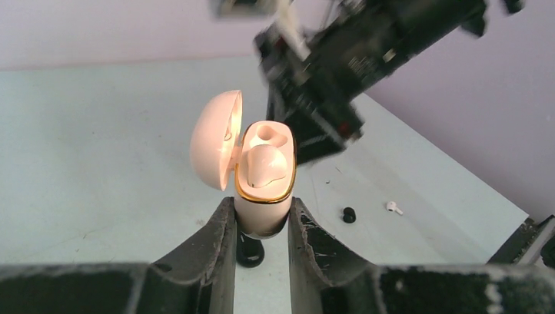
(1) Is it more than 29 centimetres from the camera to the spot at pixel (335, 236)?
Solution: Yes.
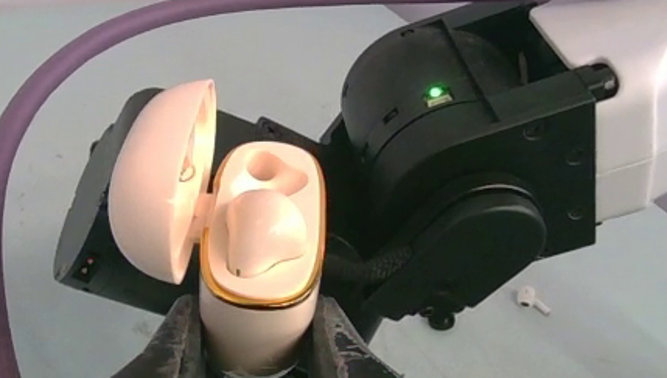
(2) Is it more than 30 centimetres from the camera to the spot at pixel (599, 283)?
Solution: Yes.
